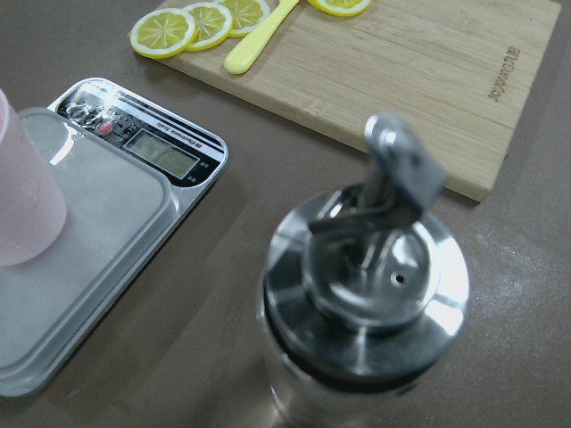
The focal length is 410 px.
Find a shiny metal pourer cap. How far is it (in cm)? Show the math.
Pixel: (366, 278)
Endpoints: (304, 203), (456, 333)
Size in pixels = √((456 − 304)² + (333 − 203)²) = 200 px
Real size ≈ 4.9 cm
Depth = focal length × real size / size in pixels = 410 × 4.9 / 200 = 10.0 cm
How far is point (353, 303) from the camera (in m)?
0.091
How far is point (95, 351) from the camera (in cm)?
24.9
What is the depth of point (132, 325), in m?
0.257
